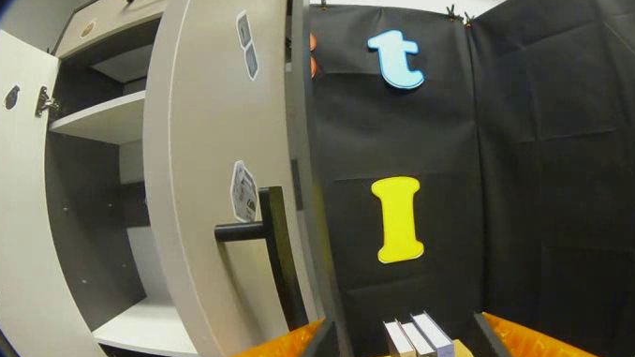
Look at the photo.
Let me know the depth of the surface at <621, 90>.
43.4 cm.
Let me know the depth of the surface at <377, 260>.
97.0 cm.
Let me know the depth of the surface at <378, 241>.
97.4 cm.
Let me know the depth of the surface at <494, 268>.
92.8 cm.
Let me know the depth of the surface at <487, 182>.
96.9 cm.
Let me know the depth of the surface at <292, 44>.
36.5 cm.
